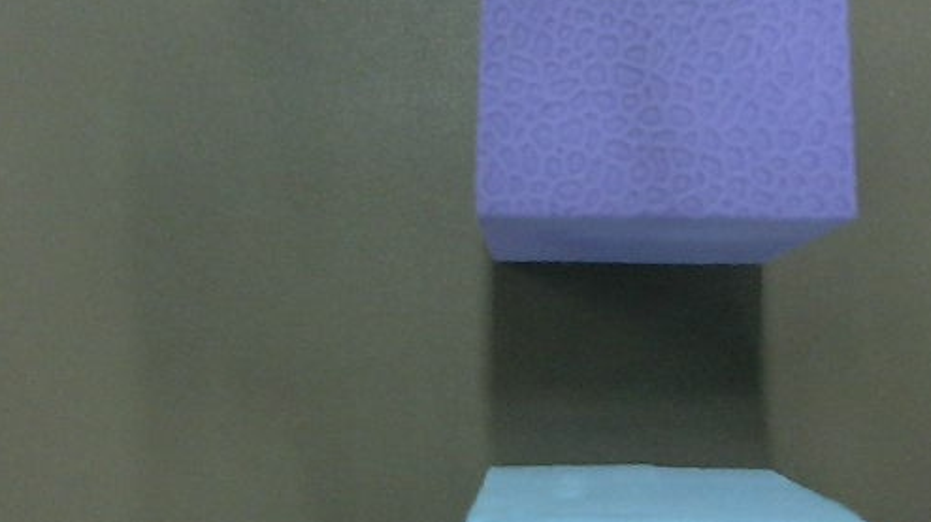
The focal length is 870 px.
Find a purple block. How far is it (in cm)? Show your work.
Location: (664, 72)
Opposite edges: (480, 60), (848, 65)
Size in the image = √((848 - 480)² + (65 - 60)²) = 368 px
Real size ≈ 5.9 cm
Depth = focal length × real size / size in the image = 870 × 5.9 / 368 = 13.9 cm
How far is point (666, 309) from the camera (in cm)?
19.4
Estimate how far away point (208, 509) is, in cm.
18.7
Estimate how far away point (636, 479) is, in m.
0.169
